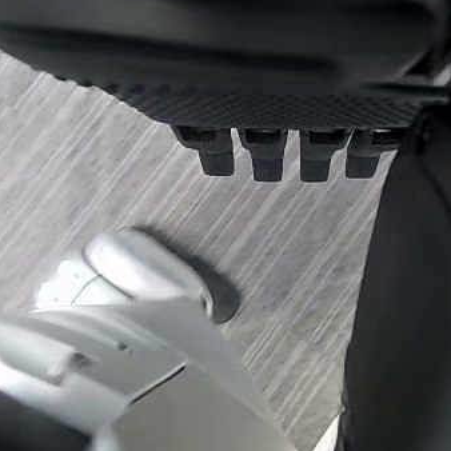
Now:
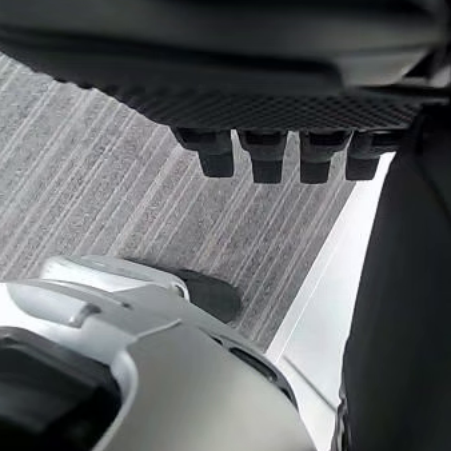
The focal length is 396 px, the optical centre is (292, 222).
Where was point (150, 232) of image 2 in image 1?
[264, 247]
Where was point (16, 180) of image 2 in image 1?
[145, 184]
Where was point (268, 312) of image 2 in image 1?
hidden
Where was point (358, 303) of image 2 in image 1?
on the gripper
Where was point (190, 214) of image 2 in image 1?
[304, 233]
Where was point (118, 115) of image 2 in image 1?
hidden
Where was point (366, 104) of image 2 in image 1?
on the gripper
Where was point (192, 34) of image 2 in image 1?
on the gripper
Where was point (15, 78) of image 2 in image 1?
hidden
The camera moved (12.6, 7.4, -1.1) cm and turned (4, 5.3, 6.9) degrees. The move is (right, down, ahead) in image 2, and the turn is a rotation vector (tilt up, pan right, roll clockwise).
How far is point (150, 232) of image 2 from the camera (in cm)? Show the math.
Same point in image 1: (264, 247)
Lens distortion: small
Corrected for the turn = (264, 247) rotated by (-4, -5.3, -6.9) degrees = (232, 281)
Shift in x = 232 − 150 = 82 px
Pixels from centre = 232 − 292 = -60 px
Depth = (focal length × move right − pixels from centre × move ahead) / shift = (396 × 12.6 − (-60) × (-1.1)) / 82 = (4989.6 − 66) / 82 = 4923.6 / 82 = 60.0 cm
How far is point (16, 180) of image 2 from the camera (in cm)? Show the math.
Same point in image 1: (145, 184)
Lens distortion: small
Corrected for the turn = (145, 184) rotated by (-4, -5.3, -6.9) degrees = (100, 232)
Shift in x = 100 − 16 = 84 px
Pixels from centre = 100 − 292 = -192 px
Depth = (focal length × move right − pixels from centre × move ahead) / shift = (396 × 12.6 − (-192) × (-1.1)) / 84 = (4989.6 − 211.2) / 84 = 4778.4 / 84 = 56.9 cm
